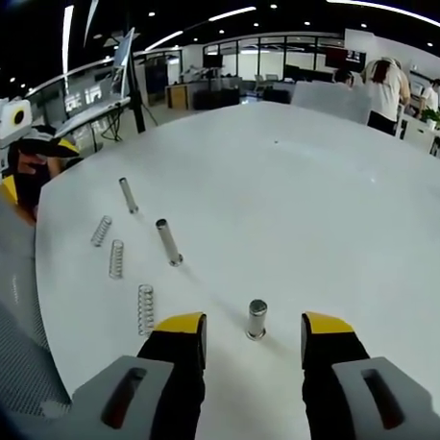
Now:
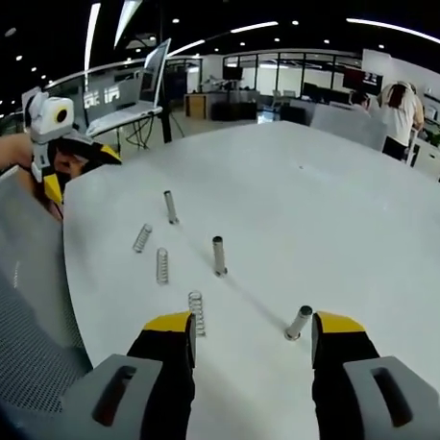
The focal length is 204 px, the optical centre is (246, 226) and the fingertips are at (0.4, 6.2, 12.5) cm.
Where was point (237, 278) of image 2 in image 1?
[193, 266]
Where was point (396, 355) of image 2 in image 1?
[386, 356]
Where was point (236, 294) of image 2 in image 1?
[193, 285]
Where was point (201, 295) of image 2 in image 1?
[152, 288]
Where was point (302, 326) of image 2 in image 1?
[262, 323]
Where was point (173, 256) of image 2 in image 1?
[129, 247]
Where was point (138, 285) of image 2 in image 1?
[94, 281]
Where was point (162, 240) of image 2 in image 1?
[121, 231]
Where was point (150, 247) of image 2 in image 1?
[109, 240]
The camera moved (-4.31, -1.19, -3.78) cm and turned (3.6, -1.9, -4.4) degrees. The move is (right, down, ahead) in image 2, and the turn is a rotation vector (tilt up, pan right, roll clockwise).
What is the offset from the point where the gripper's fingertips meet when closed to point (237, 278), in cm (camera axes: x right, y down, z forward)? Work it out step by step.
Match in image 1: (193, 266)
Lens distortion: small
Corrected for the turn = (193, 266) rotated by (-3.6, 1.9, 4.4) degrees = (196, 275)
Shift in x = 196 - 237 = -41 px
Pixels from centre = 196 - 246 = -50 px
Depth = (focal length * move right - pixels from centre * move ahead) / shift = (204 * (-4.31) - (-50) * (-3.78)) / (-41) = (-879.24 - 189) / (-41) = -1068.24 / (-41) = 26.1 cm
Right of the camera = (x - centre x) * depth / focal length = (237 - 246) * 26.1 / 204 = -1.2 cm
Down from the camera = (y - centre y) * depth / focal length = (278 - 226) * 26.1 / 204 = 6.7 cm
From the fingertips = (right, down, depth) - fingertips = (-1.2, 6.7, 26.1) - (0.4, 6.2, 12.5) = (-1.6, 0.5, 13.6) cm
Would the fingertips close on that exact spot? no
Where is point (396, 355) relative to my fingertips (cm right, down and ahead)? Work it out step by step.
Match in image 1: (386, 356)
Lens distortion: too large to triangulate
Estimated depth ≈ 15.5 cm
Right of the camera ≈ 17.8 cm
Down from the camera ≈ 15.4 cm
From the fingertips = (right, down, depth) - fingertips = (17.8, 15.4, 15.5) - (0.4, 6.2, 12.5) = (17.4, 9.2, 3.0) cm
Would the fingertips close on that exact spot? no
